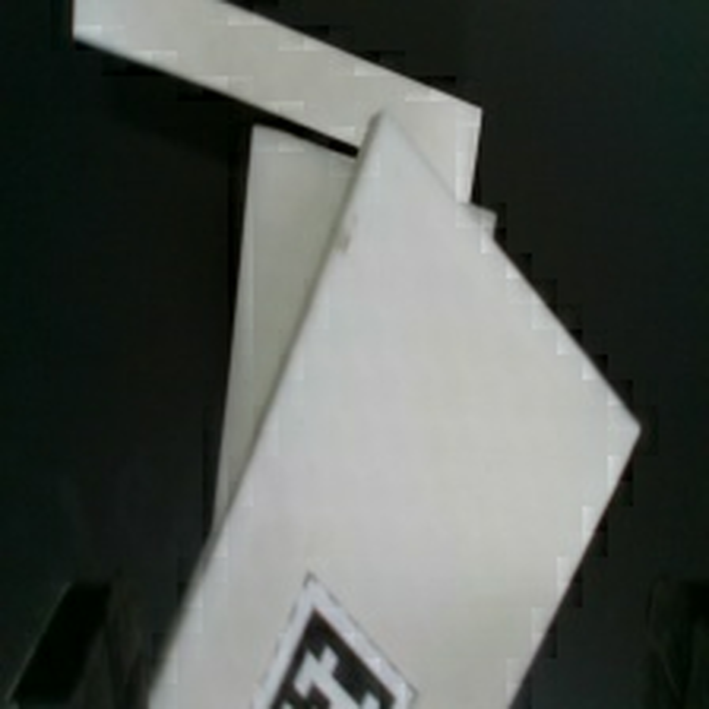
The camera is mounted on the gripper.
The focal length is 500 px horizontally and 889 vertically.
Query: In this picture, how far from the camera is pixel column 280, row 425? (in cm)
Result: The camera is 8.9 cm from pixel column 280, row 425.
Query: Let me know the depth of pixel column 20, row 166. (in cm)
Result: It's about 23.4 cm away.
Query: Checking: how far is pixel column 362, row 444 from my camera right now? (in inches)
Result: Pixel column 362, row 444 sits about 3.6 in away.
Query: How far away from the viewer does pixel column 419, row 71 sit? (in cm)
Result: Looks like 23.1 cm.
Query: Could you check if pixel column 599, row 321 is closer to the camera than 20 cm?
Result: nope
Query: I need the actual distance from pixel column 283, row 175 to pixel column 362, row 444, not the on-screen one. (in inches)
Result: Around 1.7 in.
